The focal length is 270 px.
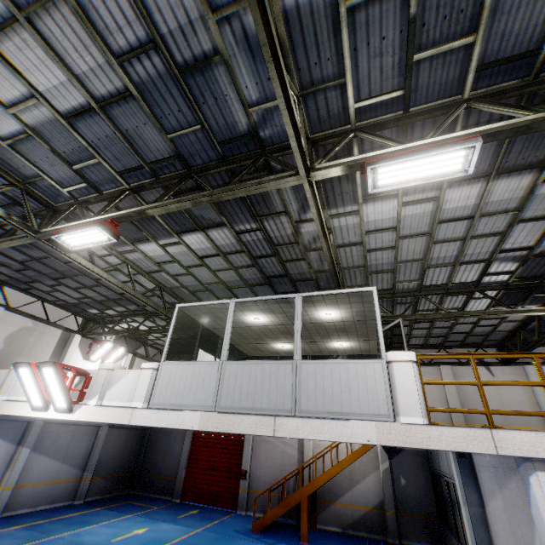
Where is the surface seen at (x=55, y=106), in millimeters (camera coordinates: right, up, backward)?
(-4390, 3355, -5520)

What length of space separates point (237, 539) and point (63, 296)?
13853 millimetres

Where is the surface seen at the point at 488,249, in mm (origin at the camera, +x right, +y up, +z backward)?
(6628, 719, -8367)

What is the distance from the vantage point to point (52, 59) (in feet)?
15.7

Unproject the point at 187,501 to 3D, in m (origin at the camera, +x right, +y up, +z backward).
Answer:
(-5.23, -14.16, -16.81)

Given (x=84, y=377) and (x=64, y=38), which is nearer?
(x=64, y=38)

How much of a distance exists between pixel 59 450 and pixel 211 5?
19.6 metres

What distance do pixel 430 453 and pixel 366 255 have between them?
10.8 m

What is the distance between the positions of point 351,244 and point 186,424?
265 inches

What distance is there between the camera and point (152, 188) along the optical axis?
22.9 ft

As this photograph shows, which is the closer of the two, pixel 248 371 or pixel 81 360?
pixel 248 371

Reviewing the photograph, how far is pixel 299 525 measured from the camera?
1397 centimetres

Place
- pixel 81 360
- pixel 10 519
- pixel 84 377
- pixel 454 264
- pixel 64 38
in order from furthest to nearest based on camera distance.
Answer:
pixel 81 360, pixel 10 519, pixel 454 264, pixel 84 377, pixel 64 38

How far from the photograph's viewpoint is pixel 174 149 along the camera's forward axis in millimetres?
6078

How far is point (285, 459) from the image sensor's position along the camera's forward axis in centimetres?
1602

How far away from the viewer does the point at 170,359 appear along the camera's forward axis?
2214 centimetres

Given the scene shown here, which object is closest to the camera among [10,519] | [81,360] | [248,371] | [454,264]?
[248,371]

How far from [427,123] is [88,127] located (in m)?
6.96

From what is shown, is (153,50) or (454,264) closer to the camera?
(153,50)

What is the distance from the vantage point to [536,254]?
8.41 metres

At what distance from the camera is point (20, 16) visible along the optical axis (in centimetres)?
425

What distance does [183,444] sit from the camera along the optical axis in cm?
1819

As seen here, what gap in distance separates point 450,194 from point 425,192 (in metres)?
0.62
